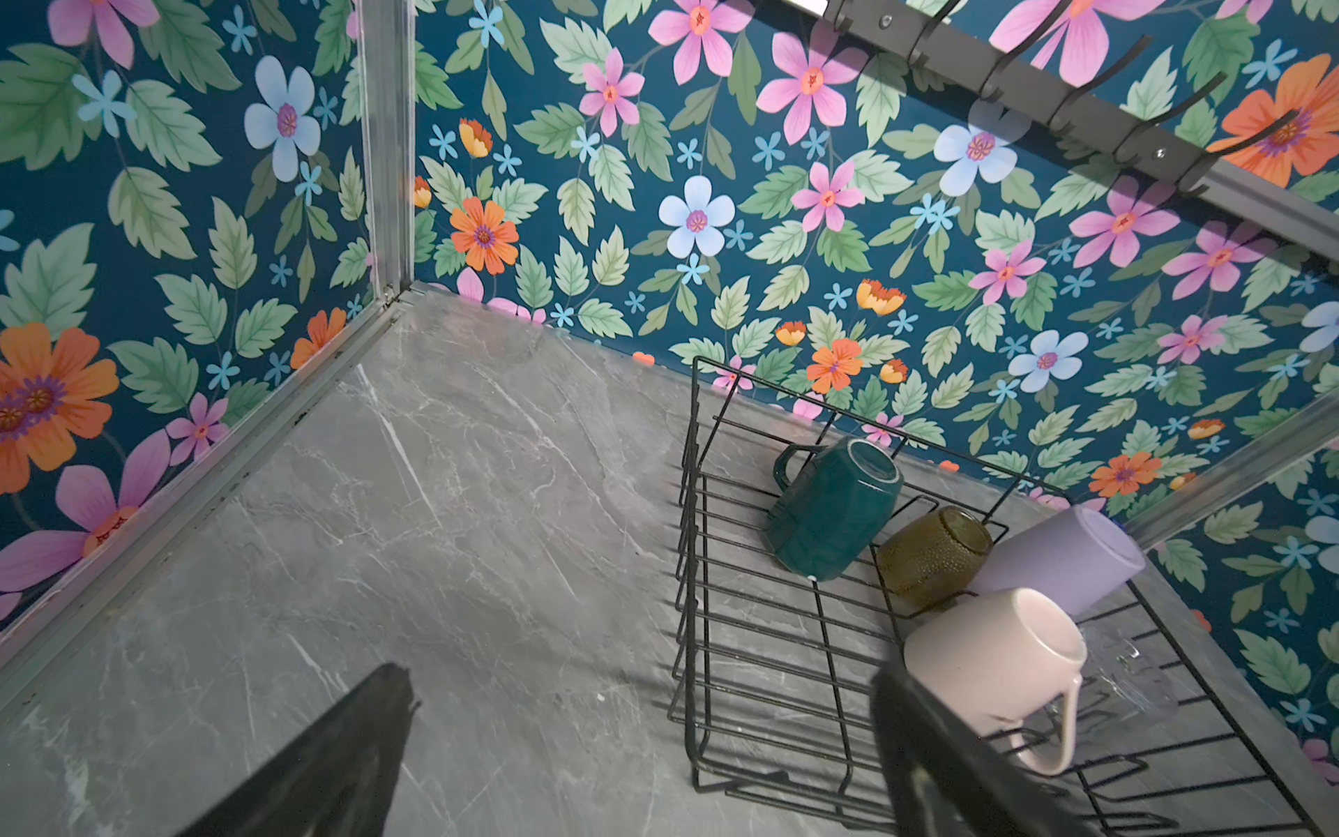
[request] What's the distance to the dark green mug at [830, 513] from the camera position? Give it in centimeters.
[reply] 39.8 centimeters, roughly.
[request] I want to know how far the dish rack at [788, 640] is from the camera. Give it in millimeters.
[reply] About 412 millimeters.
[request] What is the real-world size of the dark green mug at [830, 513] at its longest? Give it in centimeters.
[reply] Roughly 12.8 centimeters at its longest.
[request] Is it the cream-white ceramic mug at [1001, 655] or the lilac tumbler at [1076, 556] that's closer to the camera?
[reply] Going with the cream-white ceramic mug.
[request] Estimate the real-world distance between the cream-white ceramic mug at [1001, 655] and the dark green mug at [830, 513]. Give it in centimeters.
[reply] Around 14.5 centimeters, point to point.
